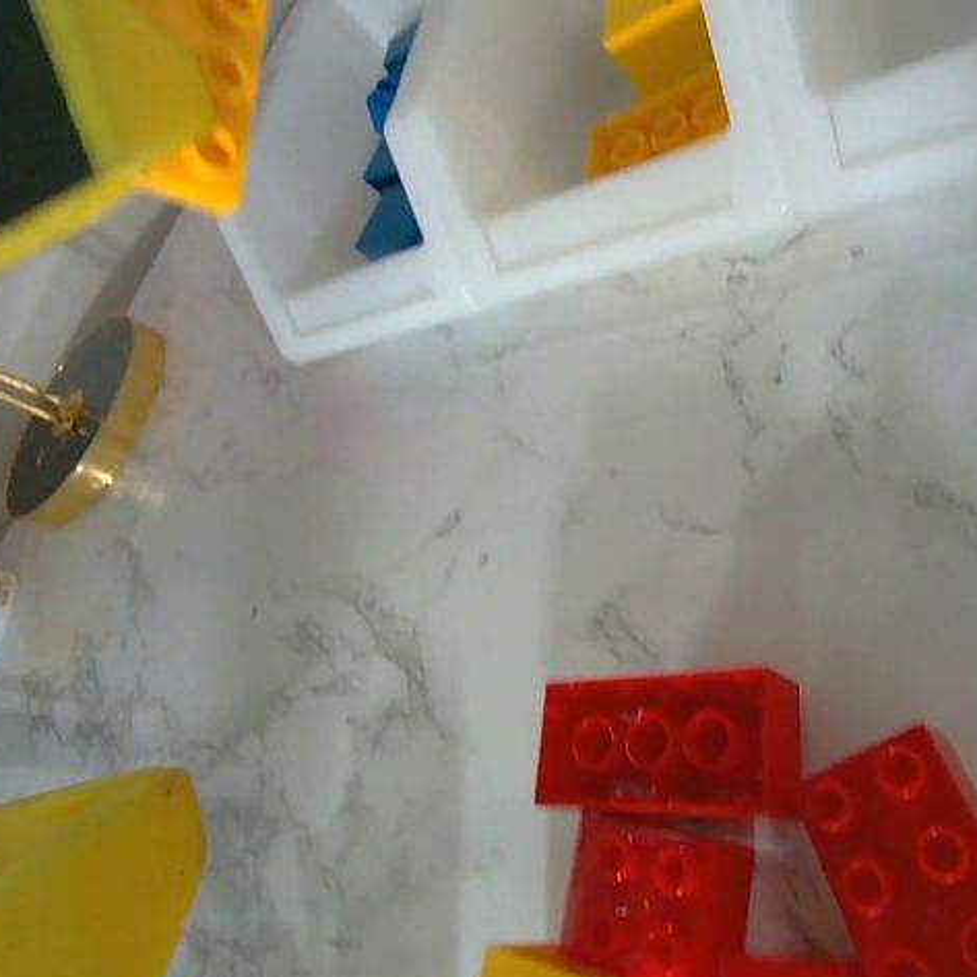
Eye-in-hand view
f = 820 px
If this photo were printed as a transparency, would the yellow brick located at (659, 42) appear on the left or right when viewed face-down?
Left
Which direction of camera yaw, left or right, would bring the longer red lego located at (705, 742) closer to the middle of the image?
Right
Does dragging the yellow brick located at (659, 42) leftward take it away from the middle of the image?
No
